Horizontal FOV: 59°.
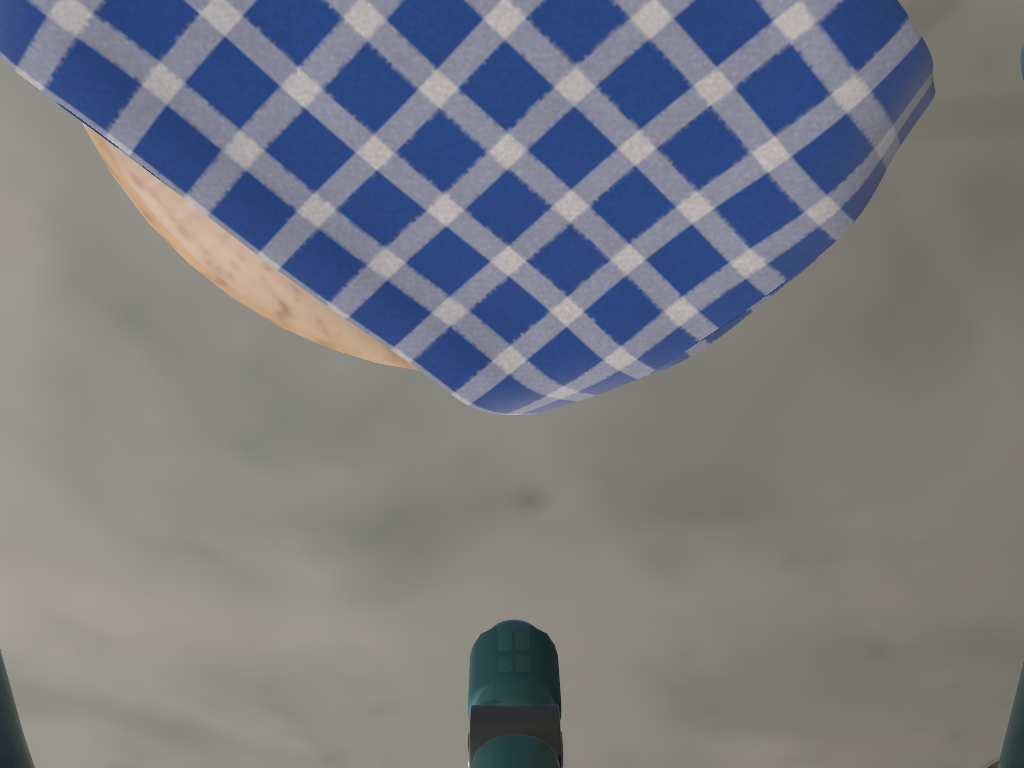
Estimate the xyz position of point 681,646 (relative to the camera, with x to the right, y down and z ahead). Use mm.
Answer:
(241, 374, 1283)

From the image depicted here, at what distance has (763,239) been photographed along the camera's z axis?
355mm

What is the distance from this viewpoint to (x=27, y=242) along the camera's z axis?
868 mm

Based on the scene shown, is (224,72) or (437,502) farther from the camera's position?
(437,502)

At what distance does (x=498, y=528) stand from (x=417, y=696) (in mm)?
389

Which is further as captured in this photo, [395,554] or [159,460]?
[395,554]

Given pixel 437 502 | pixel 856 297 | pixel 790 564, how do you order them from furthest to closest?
pixel 790 564 → pixel 437 502 → pixel 856 297

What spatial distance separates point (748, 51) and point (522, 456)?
2.517 feet

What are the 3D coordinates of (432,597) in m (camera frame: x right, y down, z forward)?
(-0.107, 0.286, 1.209)

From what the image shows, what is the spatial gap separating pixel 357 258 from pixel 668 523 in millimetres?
836

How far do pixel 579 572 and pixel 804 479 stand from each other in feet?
1.019

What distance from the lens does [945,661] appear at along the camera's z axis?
1313 mm

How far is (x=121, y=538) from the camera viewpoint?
3.708 feet

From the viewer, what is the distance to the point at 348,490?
1.082 meters

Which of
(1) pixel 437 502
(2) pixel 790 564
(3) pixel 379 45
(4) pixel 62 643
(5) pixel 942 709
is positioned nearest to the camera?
(3) pixel 379 45

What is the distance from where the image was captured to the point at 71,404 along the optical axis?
3.261 ft

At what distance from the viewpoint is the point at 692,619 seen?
1.245 m

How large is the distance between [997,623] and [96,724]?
1341 millimetres

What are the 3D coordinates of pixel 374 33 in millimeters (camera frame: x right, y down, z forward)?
(-47, -120, 308)

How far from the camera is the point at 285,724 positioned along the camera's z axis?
139.9 cm

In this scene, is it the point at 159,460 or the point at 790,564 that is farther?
the point at 790,564

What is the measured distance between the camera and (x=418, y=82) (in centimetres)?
31.8

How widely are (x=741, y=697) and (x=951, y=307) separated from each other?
71.4cm
